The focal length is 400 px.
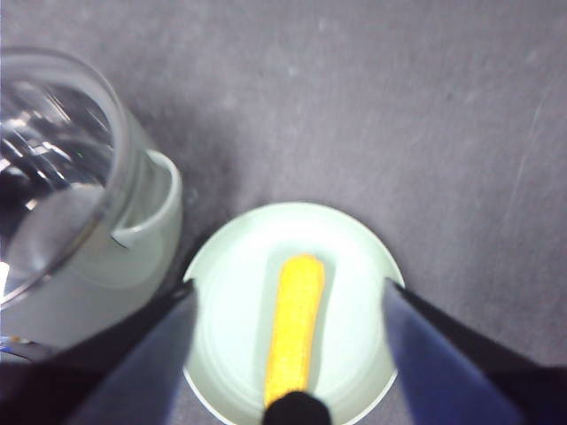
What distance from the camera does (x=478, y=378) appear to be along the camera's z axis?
78 mm

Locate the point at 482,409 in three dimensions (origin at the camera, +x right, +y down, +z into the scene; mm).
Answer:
(37, 38, 78)

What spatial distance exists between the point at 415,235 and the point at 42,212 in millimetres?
377

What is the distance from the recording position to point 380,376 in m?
0.318

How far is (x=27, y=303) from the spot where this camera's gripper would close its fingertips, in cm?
20.5

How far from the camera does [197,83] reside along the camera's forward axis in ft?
1.669

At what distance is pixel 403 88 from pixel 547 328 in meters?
0.292

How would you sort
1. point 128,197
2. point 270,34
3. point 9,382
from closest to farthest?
1. point 9,382
2. point 128,197
3. point 270,34

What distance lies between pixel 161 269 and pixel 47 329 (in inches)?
3.84

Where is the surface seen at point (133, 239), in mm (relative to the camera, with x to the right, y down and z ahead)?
(-113, 20, 288)

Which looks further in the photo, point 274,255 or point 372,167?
point 372,167

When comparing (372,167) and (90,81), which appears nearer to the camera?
(90,81)

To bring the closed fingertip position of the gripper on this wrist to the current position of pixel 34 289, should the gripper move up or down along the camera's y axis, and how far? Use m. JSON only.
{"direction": "down", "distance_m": 0.023}

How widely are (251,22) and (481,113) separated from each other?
0.324 metres

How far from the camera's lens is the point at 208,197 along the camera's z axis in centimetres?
42.8

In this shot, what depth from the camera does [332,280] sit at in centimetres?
37.1

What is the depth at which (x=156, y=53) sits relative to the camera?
1.774ft

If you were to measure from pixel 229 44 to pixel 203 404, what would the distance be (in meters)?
0.433

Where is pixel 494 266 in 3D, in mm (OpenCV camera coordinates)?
(186, 51, 366)

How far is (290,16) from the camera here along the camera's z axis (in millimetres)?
550

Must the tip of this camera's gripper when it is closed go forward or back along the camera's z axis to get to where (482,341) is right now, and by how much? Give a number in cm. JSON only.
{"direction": "back", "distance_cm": 4.3}

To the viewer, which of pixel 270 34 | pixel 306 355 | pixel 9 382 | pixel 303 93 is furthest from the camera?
pixel 270 34

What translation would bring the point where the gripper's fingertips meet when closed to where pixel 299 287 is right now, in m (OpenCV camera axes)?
(0.007, 0.038, 0.198)

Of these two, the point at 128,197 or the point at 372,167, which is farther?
the point at 372,167

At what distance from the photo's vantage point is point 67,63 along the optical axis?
33.7 cm

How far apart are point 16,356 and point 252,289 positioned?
7.29 inches

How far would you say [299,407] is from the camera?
0.174 metres
